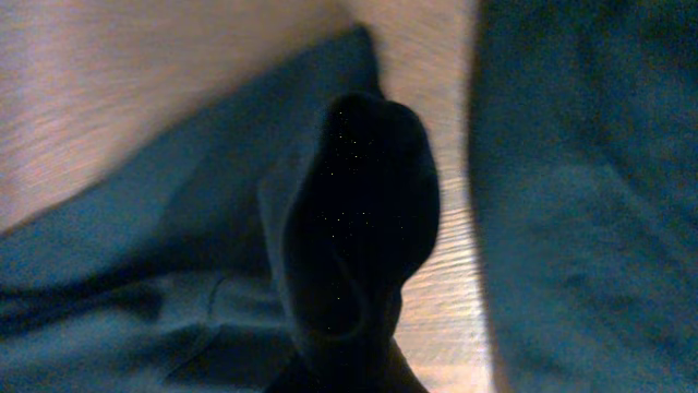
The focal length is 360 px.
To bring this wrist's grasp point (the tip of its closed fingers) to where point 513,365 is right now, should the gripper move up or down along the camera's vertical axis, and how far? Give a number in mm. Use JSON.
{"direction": "down", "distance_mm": 37}

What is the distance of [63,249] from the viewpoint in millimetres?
192

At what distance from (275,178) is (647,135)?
5.24 inches

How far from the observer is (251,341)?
0.178 m

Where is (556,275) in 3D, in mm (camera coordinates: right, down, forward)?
(79, 30, 132)

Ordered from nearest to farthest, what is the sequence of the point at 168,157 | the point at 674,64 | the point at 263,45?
the point at 674,64
the point at 263,45
the point at 168,157

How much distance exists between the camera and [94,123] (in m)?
0.173

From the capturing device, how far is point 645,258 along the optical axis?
122 mm

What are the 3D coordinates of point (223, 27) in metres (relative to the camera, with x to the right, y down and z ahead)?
(-0.050, -0.068, 0.144)

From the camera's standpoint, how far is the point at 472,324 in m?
0.155

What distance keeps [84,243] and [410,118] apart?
0.181 metres

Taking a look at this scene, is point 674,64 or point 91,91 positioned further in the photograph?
point 91,91

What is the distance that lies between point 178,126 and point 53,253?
0.113 meters

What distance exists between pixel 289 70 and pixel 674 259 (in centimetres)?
15.3

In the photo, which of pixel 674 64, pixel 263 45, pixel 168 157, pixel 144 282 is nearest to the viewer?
pixel 674 64

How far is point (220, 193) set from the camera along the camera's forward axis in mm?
160

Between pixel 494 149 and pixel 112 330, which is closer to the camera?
pixel 494 149

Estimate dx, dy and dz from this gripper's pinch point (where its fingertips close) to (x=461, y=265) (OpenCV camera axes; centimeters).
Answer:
(4.9, -0.5, 5.3)

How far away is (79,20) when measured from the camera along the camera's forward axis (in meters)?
0.159

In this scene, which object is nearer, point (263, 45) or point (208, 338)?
point (263, 45)

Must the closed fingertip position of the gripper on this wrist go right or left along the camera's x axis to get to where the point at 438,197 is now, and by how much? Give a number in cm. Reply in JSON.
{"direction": "right", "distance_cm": 3.7}

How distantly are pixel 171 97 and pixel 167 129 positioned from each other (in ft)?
0.047

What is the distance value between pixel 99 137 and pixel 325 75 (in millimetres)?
121

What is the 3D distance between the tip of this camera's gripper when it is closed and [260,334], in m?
0.097

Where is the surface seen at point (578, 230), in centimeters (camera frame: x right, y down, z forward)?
(8.3, 1.3, 12.6)

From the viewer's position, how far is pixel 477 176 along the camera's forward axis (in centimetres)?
13.2

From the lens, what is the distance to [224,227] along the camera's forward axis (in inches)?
6.49
